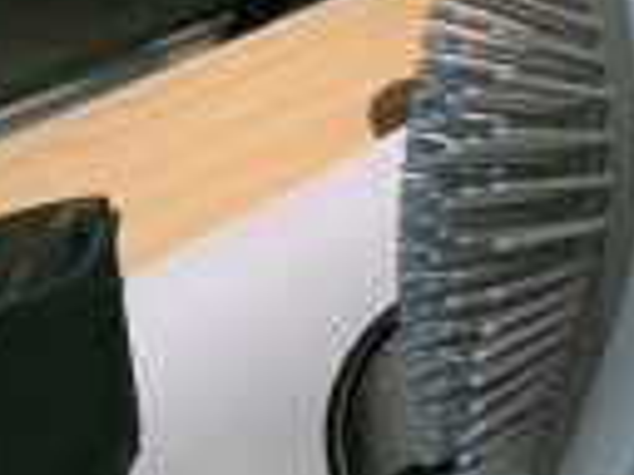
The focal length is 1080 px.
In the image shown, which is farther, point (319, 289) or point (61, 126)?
point (61, 126)

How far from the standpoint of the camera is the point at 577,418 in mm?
165

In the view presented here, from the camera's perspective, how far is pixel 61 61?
4.555 feet

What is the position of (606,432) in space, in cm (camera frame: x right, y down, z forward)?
(4.5, 3.1, 16.3)

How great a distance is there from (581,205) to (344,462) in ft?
0.361

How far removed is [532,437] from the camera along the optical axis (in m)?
0.180

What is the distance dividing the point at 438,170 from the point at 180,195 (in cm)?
28.0

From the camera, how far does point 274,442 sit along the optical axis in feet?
1.144

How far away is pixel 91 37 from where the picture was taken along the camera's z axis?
4.631 ft

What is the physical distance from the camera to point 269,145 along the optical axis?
45.4 cm

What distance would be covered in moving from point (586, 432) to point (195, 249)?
0.245m

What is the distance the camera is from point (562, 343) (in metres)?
0.159

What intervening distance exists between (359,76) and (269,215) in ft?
0.337

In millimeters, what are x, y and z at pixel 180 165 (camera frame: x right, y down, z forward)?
(-50, -28, 449)

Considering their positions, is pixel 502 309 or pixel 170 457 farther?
pixel 170 457

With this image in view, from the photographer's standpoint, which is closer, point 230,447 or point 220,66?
point 230,447

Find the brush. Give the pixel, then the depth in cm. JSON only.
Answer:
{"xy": [626, 141], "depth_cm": 13.2}

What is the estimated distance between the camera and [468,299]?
0.168 m
